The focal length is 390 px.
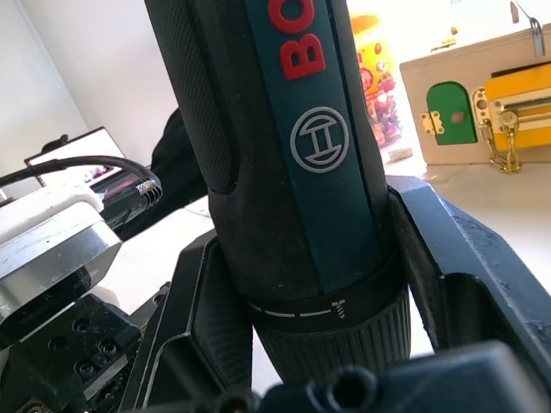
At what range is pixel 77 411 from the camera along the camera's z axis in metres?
0.141

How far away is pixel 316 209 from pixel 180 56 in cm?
3.4

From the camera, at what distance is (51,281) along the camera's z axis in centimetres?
10.6

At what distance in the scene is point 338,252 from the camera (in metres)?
0.071

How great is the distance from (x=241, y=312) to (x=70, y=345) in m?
0.091

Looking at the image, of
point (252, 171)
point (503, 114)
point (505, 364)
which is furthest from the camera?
point (503, 114)

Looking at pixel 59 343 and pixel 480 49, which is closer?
pixel 59 343

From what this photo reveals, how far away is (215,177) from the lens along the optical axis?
69mm

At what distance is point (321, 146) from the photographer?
0.212ft

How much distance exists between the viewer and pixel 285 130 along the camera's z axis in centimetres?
6.2

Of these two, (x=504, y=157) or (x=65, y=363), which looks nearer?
(x=65, y=363)

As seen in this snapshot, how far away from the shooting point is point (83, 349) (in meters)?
0.140

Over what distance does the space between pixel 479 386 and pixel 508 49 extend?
41.1 cm

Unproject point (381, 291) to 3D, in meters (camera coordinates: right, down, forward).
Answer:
(0.021, 0.017, 0.077)

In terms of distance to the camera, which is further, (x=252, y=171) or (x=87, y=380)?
(x=87, y=380)

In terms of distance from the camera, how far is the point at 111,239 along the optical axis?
4.54 inches

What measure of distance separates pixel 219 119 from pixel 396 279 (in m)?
0.047

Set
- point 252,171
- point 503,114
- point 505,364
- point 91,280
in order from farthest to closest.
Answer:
point 503,114 > point 91,280 > point 252,171 > point 505,364

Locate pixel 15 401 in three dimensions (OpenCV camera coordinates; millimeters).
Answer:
(-97, 72, 142)

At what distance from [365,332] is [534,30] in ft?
1.245

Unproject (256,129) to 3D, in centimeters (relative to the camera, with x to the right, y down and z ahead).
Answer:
(-0.3, -1.2, 6.2)

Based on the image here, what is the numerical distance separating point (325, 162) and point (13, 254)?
9.2 cm

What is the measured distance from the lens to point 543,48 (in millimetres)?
341
